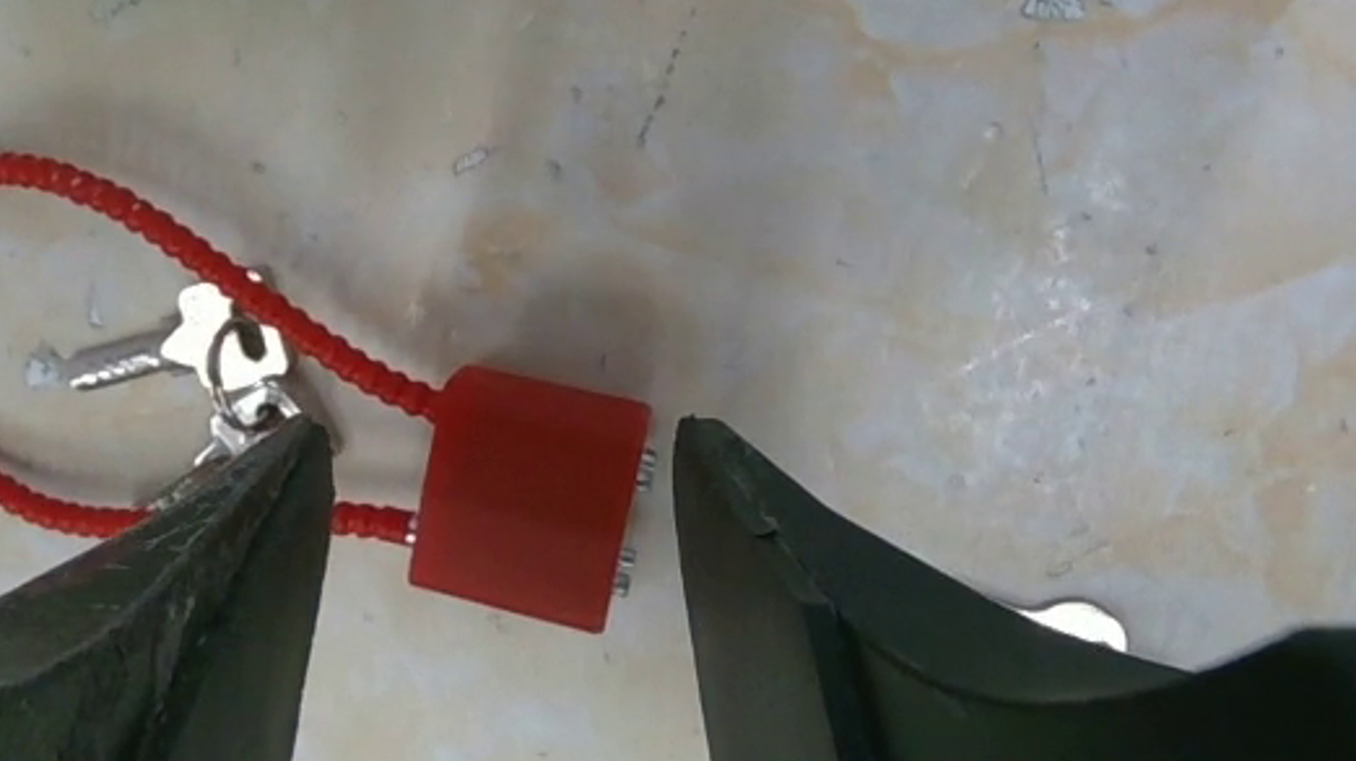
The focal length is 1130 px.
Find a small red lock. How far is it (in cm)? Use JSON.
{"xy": [539, 440], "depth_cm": 16.6}
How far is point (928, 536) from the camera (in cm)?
17.1
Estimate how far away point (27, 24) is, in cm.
18.3
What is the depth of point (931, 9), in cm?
15.7
